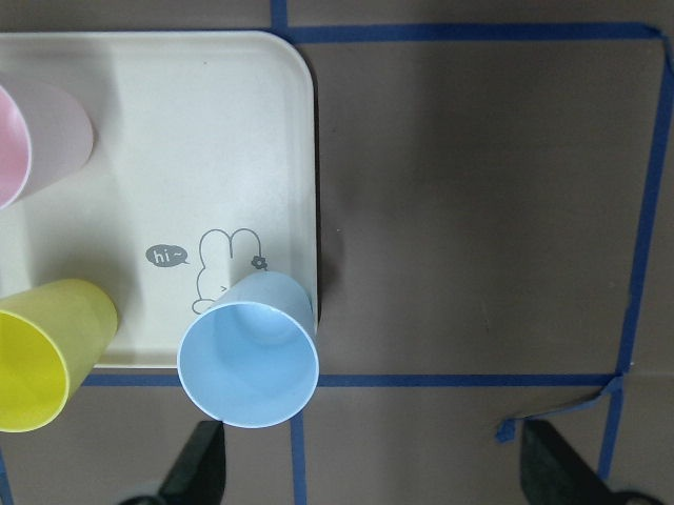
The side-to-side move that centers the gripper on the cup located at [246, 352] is 7.5 centimeters to the left.
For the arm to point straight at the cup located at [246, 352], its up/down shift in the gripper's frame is 2.7 centimeters down.
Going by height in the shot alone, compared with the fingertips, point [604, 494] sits lower.
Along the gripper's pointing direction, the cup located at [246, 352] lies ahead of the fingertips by 16.2 centimeters.
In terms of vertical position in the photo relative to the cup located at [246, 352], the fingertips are further down.
